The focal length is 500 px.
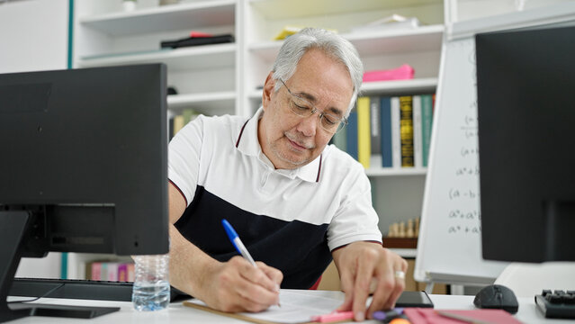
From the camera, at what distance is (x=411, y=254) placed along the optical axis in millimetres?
2250

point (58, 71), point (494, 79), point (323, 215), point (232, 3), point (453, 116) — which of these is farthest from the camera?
point (232, 3)

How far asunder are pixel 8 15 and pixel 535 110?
307 cm

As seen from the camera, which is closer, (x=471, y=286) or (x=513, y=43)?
(x=513, y=43)

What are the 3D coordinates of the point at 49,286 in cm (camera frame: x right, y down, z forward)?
(-51, 27, 106)

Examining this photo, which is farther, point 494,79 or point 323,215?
point 323,215

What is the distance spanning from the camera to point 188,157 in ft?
4.57

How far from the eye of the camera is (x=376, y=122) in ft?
7.64

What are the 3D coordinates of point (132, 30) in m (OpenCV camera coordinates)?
(-0.92, -0.79, 2.96)

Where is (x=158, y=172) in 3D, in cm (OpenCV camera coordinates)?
(-21, 2, 82)

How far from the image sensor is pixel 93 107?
2.80 ft

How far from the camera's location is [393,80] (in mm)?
2330

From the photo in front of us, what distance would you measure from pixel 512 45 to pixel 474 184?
1419 mm

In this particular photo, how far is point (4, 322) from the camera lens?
82 cm

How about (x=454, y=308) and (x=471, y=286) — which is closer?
(x=454, y=308)

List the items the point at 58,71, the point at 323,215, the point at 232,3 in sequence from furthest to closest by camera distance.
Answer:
the point at 232,3 > the point at 323,215 > the point at 58,71

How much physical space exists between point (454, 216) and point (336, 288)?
58 centimetres

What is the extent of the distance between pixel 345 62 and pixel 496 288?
26.1 inches

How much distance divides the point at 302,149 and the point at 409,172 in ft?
3.53

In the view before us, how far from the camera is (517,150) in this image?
707 mm

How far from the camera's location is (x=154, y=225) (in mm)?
820

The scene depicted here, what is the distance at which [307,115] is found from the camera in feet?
4.35

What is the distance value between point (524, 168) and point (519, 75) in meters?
0.14
